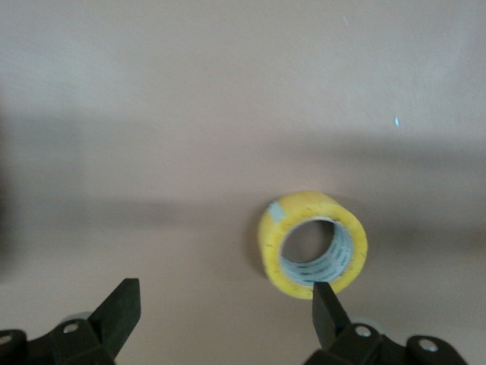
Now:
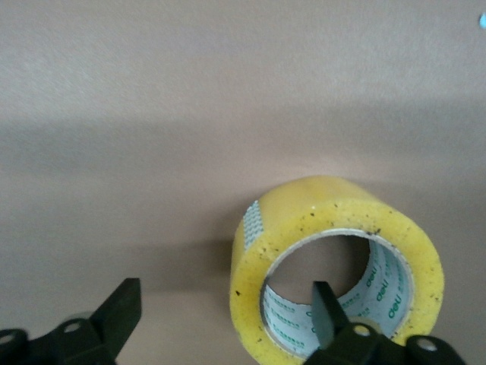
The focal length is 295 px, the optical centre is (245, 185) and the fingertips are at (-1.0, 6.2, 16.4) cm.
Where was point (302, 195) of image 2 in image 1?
[303, 199]
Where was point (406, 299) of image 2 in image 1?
[349, 255]
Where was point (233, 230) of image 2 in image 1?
[259, 216]
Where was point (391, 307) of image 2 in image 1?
[342, 260]
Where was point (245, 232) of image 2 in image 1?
[271, 216]
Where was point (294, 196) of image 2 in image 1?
[298, 199]
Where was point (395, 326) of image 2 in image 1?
[343, 269]
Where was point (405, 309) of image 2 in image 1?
[349, 260]
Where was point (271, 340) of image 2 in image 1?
[283, 270]
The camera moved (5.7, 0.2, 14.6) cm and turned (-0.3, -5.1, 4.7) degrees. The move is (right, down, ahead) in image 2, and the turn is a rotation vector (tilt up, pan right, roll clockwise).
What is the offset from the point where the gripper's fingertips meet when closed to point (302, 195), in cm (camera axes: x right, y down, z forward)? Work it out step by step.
Match in image 1: (303, 199)
Lens distortion: small
Corrected for the turn = (303, 199) rotated by (0.3, 5.1, -4.7) degrees = (332, 192)
Shift in x = 332 - 302 = 30 px
Pixels from centre = 332 - 245 = 87 px
Depth = (focal length × move right - pixels from centre × move ahead) / shift = (295 × 5.7 - 87 × 14.6) / 30 = (1681.5 - 1270.2) / 30 = 411.3 / 30 = 13.7 cm
Right of the camera = (x - centre x) × depth / focal length = (302 - 245) × 13.7 / 295 = 2.6 cm
Down from the camera = (y - centre y) × depth / focal length = (195 - 185) × 13.7 / 295 = 0.5 cm
Offset = (right, down, depth) - fingertips = (2.6, 0.5, 13.7) - (-1.0, 6.2, 16.4) = (3.6, -5.7, -2.7) cm
Between the fingers? no
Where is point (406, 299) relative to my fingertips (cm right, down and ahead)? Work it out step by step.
Match in image 1: (349, 255)
Lens distortion: small
Corrected for the turn = (349, 255) rotated by (0.3, 5.1, -4.7) degrees = (385, 246)
Shift in y = 246 - 299 = -53 px
Pixels from centre = 246 - 185 = 61 px
Depth = (focal length × move down - pixels from centre × move ahead) / shift = (295 × 0.2 - 61 × 14.6) / (-53) = (59 - 890.6) / (-53) = -831.6 / (-53) = 15.7 cm
Right of the camera = (x - centre x) × depth / focal length = (406 - 245) × 15.7 / 295 = 8.6 cm
Down from the camera = (y - centre y) × depth / focal length = (299 - 185) × 15.7 / 295 = 6.1 cm
Offset = (right, down, depth) - fingertips = (8.6, 6.1, 15.7) - (-1.0, 6.2, 16.4) = (9.6, -0.1, -0.7) cm
Between the fingers? no
